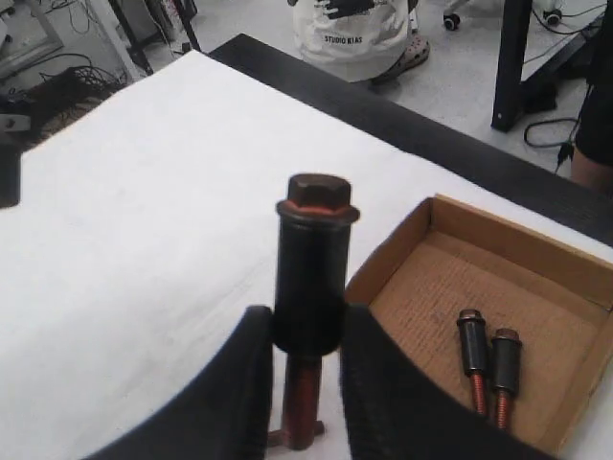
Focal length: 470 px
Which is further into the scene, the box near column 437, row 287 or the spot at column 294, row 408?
the box near column 437, row 287
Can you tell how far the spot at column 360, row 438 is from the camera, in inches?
about 3.6 inches
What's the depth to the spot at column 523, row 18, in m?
about 1.227 meters
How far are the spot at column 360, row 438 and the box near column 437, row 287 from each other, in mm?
about 304 millimeters
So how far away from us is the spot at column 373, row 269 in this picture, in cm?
about 37.4 centimeters
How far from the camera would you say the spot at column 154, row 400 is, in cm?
about 37.0 centimeters
